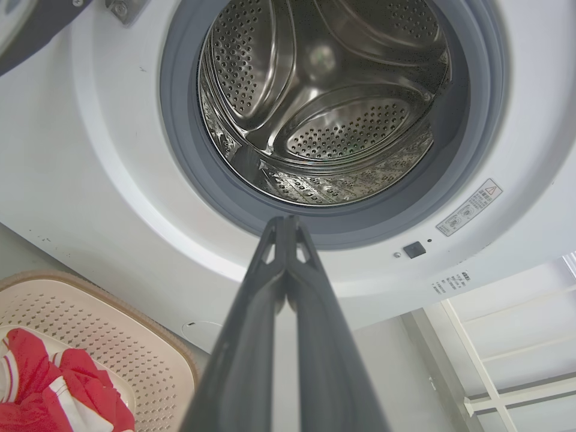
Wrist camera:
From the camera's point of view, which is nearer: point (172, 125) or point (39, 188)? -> point (172, 125)
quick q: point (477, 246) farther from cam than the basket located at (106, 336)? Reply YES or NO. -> NO
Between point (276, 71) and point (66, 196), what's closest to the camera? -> point (66, 196)
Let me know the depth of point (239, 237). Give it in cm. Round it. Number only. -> 41
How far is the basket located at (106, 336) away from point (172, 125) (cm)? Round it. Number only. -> 32
